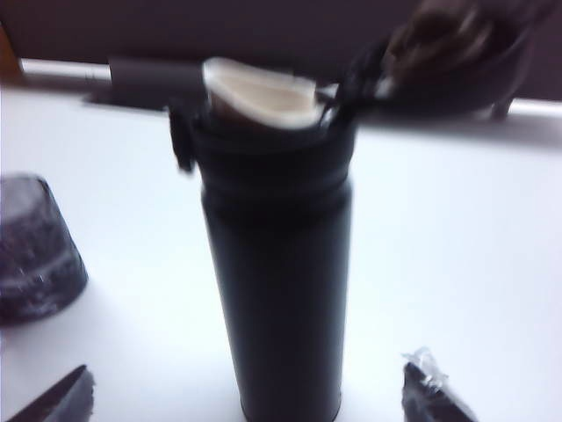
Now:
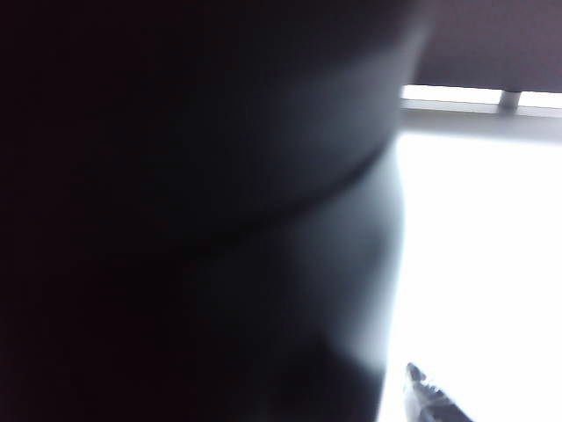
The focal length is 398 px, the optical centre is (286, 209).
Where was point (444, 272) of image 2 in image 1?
[422, 240]
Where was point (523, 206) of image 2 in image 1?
[491, 195]
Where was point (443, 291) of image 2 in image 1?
[418, 252]
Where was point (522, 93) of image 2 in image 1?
[514, 100]
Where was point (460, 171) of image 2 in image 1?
[449, 167]
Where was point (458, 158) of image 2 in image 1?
[449, 156]
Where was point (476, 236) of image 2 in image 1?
[450, 216]
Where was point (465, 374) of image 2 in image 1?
[424, 301]
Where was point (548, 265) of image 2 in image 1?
[498, 238]
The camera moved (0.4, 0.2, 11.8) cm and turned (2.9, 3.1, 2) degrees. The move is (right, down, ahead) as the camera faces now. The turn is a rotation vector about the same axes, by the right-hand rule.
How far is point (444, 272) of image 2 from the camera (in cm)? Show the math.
In image 1: (422, 240)
Lens distortion: small
Without the rotation = (422, 240) rotated by (-2.9, -3.1, -2) degrees = (400, 255)
Parallax in x = 400 − 444 = -44 px
Pixels from centre = 400 − 286 = 114 px
Depth = (focal length × move right − pixels from centre × move ahead) ÷ parallax = (398 × 0.4 − 114 × 11.8) ÷ (-44) = (159.2 − 1345.2) ÷ (-44) = -1186 ÷ (-44) = 27.0 cm
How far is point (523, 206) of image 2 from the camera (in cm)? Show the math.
In image 1: (491, 195)
Lens distortion: small
Without the rotation = (491, 195) rotated by (-2.9, -3.1, -2) degrees = (464, 209)
Parallax in x = 464 − 523 = -59 px
Pixels from centre = 464 − 286 = 178 px
Depth = (focal length × move right − pixels from centre × move ahead) ÷ parallax = (398 × 0.4 − 178 × 11.8) ÷ (-59) = (159.2 − 2100.4) ÷ (-59) = -1941.2 ÷ (-59) = 32.9 cm
